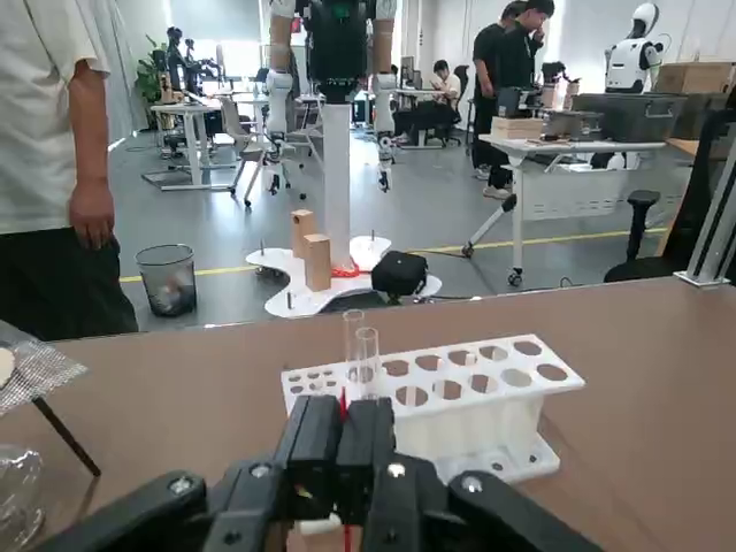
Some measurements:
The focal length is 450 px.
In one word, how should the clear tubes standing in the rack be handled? Gently
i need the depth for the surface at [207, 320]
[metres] 2.07 meters
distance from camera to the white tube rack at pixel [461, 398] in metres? 0.31 meters
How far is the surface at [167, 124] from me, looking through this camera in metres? 5.98 meters
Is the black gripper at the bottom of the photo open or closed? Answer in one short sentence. The gripper is closed, or very nearly so.
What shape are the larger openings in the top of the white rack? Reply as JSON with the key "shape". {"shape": "round"}
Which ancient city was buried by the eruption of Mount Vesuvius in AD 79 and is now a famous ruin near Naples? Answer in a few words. Pompeii, in Italy
